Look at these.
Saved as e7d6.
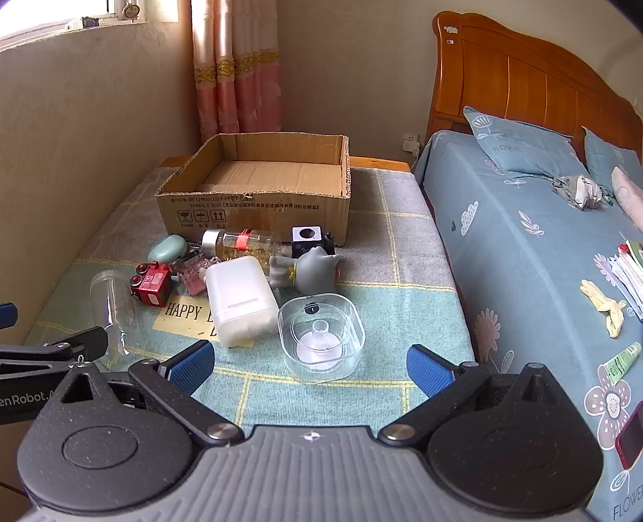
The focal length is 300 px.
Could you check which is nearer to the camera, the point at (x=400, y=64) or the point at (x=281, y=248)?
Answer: the point at (x=281, y=248)
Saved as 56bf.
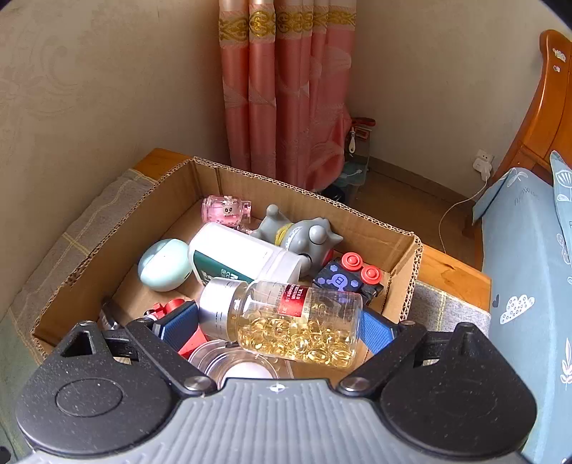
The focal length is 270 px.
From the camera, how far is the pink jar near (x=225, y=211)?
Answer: 0.268 m
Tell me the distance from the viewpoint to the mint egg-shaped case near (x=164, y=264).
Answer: 0.228 m
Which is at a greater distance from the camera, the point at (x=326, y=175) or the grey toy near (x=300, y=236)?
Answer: the point at (x=326, y=175)
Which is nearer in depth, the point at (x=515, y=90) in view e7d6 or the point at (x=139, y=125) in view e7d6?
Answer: the point at (x=139, y=125) in view e7d6
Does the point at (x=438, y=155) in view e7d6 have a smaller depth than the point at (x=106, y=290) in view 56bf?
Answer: nope
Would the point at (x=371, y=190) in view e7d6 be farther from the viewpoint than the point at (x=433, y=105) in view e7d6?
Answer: nope
